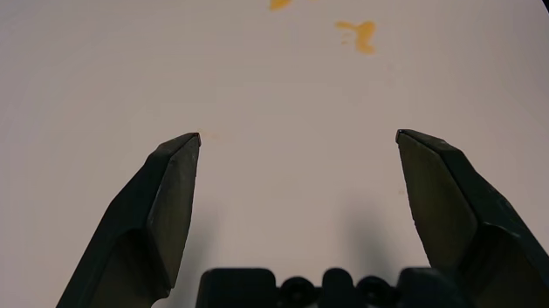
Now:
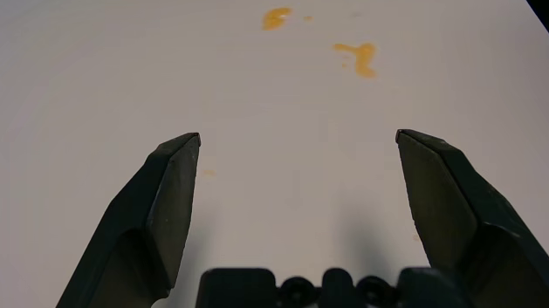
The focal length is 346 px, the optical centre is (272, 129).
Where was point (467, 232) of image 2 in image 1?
on the gripper
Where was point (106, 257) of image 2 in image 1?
on the gripper
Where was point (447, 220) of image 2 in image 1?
on the gripper
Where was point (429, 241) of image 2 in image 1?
on the gripper
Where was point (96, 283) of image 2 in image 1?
on the gripper
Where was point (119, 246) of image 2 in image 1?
on the gripper
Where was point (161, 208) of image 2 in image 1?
on the gripper
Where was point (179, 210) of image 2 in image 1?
on the gripper
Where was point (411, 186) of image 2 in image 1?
on the gripper
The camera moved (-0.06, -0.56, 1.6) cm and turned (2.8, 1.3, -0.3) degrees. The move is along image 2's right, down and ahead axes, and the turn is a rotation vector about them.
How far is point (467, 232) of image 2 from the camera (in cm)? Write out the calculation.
In image 1: it moves with the camera, so can't triangulate
Estimated depth ≈ 8.1 cm
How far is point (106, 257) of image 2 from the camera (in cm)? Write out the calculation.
In image 1: it moves with the camera, so can't triangulate
Estimated depth ≈ 6.9 cm
